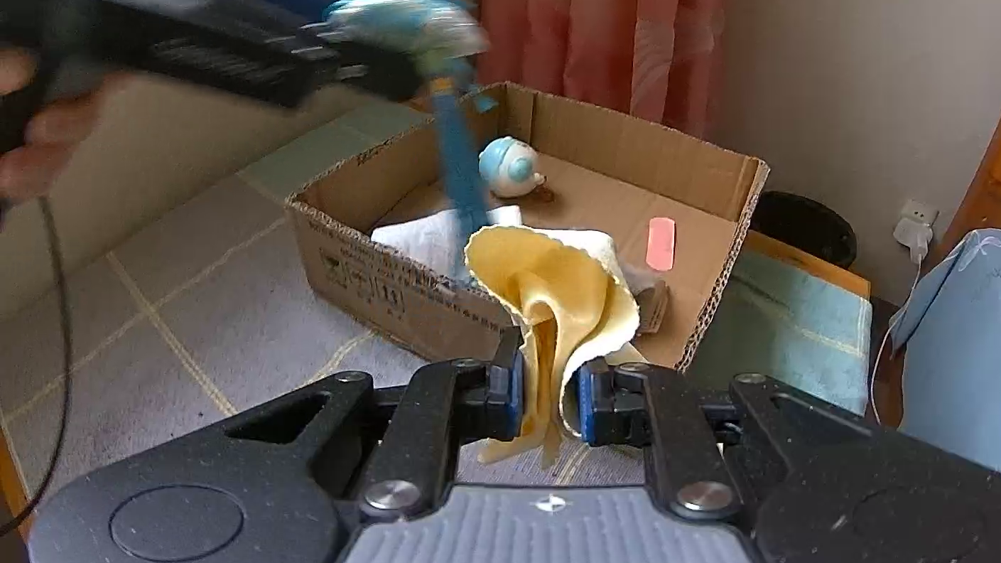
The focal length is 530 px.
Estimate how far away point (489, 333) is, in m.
0.26
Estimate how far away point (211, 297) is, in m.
0.33
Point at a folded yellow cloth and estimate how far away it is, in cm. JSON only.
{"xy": [560, 292], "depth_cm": 12.0}
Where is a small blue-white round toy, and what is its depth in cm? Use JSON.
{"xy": [509, 167], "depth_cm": 40.1}
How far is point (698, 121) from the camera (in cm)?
89.7
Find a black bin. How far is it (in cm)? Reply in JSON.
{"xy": [803, 224], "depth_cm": 106.7}
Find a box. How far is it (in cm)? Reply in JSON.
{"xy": [398, 279], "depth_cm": 27.8}
